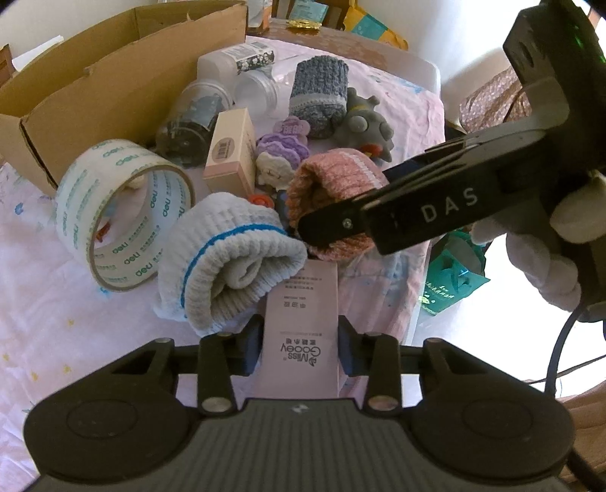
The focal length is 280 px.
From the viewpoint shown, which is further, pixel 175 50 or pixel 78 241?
pixel 175 50

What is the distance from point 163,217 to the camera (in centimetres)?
18.5

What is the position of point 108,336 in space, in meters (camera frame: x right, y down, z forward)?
(-0.124, 0.053, 0.147)

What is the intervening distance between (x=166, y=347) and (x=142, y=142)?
0.709 ft

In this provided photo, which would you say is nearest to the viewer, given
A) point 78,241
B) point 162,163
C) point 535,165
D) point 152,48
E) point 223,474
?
point 223,474

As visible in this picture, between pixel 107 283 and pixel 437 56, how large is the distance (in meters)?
1.293

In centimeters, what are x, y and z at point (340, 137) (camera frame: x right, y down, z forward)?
(3.6, -10.4, 23.5)

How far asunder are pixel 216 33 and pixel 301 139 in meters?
0.166

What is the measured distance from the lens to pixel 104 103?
156mm

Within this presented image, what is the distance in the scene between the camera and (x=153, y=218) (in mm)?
187

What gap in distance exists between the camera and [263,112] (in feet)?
0.831

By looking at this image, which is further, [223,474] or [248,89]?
[248,89]

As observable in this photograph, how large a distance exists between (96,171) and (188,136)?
0.324 ft

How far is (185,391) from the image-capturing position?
0.459 ft

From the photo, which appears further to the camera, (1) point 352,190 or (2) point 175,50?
(2) point 175,50

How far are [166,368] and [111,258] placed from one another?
0.420 feet

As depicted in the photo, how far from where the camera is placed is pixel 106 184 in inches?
4.27

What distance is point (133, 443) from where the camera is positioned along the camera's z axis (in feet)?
0.134

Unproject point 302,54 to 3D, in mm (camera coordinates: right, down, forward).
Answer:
(4, -322, 371)

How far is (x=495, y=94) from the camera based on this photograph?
2.216 feet

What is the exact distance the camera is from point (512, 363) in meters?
0.905

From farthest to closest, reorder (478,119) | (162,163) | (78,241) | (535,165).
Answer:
(478,119) → (162,163) → (78,241) → (535,165)

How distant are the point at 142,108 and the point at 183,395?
0.234 meters
